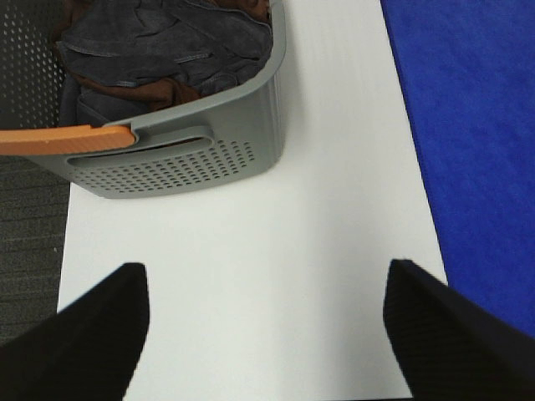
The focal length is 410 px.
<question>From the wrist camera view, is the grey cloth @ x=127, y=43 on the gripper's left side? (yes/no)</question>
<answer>Yes.</answer>
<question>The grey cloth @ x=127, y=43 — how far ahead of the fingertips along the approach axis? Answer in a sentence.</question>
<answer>To be level with the grey cloth @ x=127, y=43, the gripper must still advance 40.4 centimeters.</answer>
